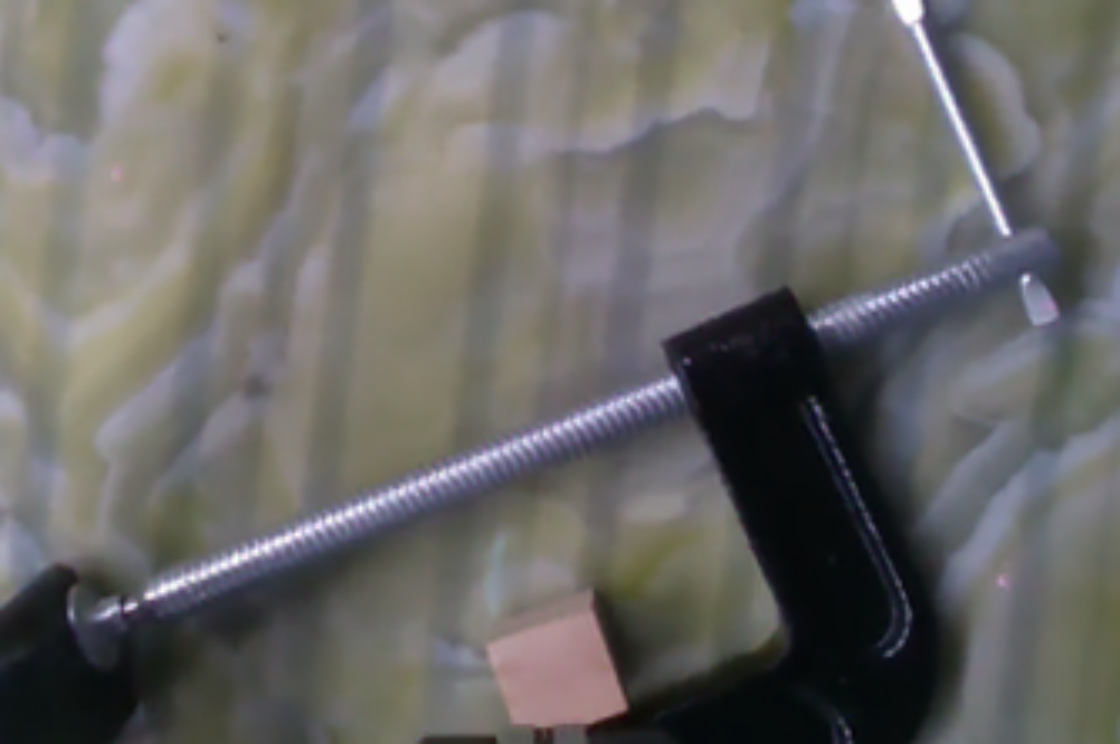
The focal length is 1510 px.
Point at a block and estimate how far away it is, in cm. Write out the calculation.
Position in the image: (551, 661)
Edge pixels: (499, 687), (607, 650)
Size in the image = sqrt((607 - 499)^2 + (687 - 650)^2) = 114 px
Actual size: about 3.0 cm
Depth = focal length * actual size / size in the image = 1510 * 3.0 / 114 = 39.7 cm
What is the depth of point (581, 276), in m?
0.404
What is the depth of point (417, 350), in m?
0.406
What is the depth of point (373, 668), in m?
0.406
